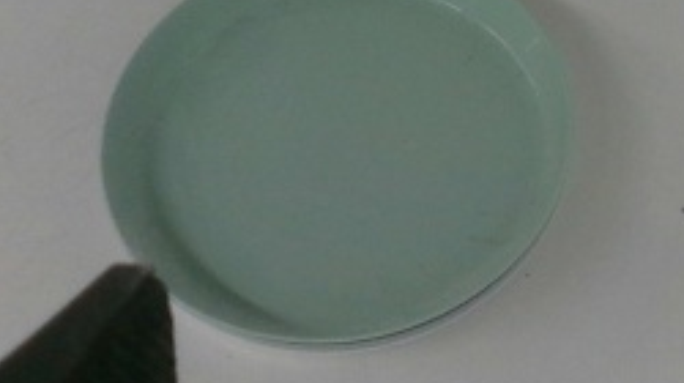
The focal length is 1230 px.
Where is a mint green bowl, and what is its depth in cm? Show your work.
Pixel: (340, 119)
Edges: (105, 144), (567, 144)
Apparent size = 567 - 105 = 462 px
True size ≈ 18.3 cm
Distance = focal length × true size / apparent size = 1230 × 18.3 / 462 = 48.7 cm
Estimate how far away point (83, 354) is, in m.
0.095
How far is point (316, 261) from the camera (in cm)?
47.2
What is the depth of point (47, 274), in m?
0.480
